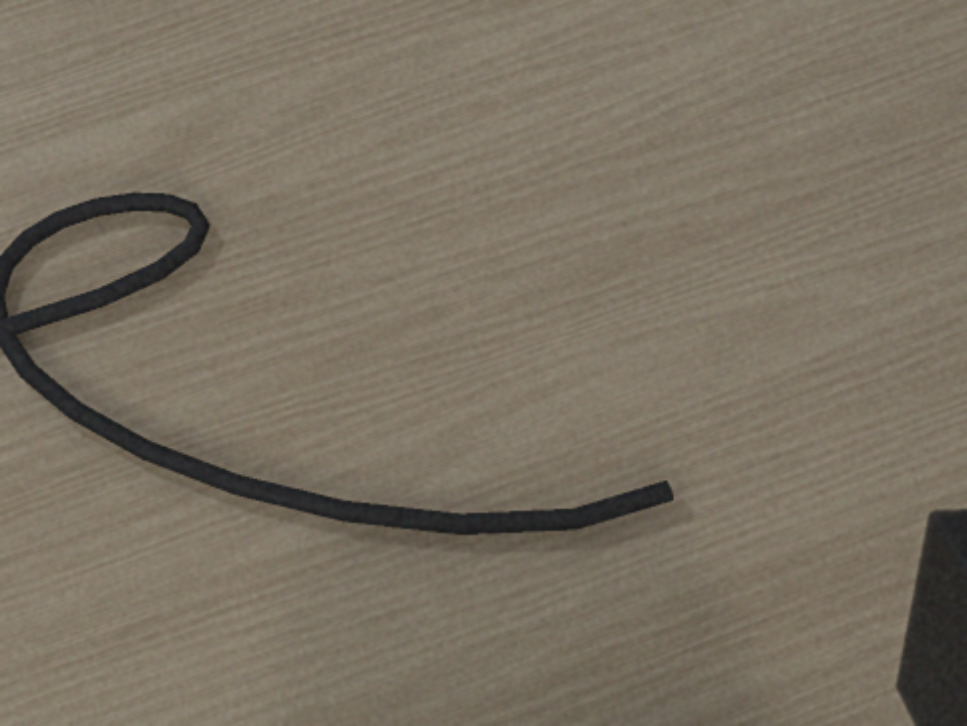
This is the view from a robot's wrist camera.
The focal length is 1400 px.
the spot at 278,435 offset from gripper (L/R) ... 0.5 in to the left
the spot at 278,435 along-axis offset from the gripper tips ... 6.3 in
